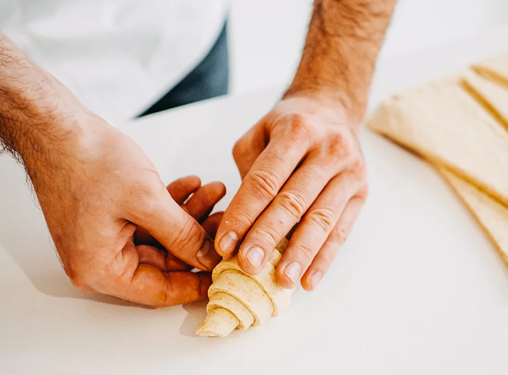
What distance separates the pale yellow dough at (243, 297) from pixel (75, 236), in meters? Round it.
roughly 0.10 m
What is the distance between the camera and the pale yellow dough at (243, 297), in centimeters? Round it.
It's about 34 cm away.
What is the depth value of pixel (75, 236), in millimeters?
It's roughly 329 mm from the lens.
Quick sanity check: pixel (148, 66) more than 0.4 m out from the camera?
Yes
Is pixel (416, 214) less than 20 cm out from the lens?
No
